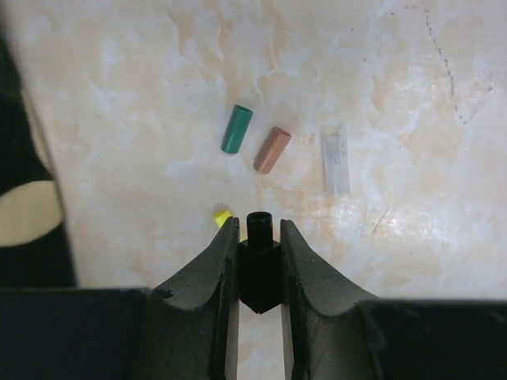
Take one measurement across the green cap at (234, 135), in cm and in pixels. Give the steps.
Real size ≈ 3.1 cm
Endpoints: (228, 153), (244, 108)
Apparent size = sqrt((244 - 228)^2 + (153 - 108)^2) = 48 px
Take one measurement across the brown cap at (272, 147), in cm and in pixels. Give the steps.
Real size ≈ 3.2 cm
Endpoints: (258, 172), (283, 130)
Apparent size = sqrt((283 - 258)^2 + (172 - 130)^2) = 49 px
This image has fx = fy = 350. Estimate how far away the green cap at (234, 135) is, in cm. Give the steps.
Depth = focal length * real size / apparent size = 350 * 3.1 / 48 = 22.6 cm
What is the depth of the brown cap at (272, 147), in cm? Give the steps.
Depth = focal length * real size / apparent size = 350 * 3.2 / 49 = 22.9 cm
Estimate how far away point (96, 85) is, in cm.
24.4
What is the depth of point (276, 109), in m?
0.224
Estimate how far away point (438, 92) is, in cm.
20.2
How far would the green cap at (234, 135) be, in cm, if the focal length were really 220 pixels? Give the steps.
Depth = focal length * real size / apparent size = 220 * 3.1 / 48 = 14.2 cm
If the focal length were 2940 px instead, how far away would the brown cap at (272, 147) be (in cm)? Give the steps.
Depth = focal length * real size / apparent size = 2940 * 3.2 / 49 = 192.0 cm
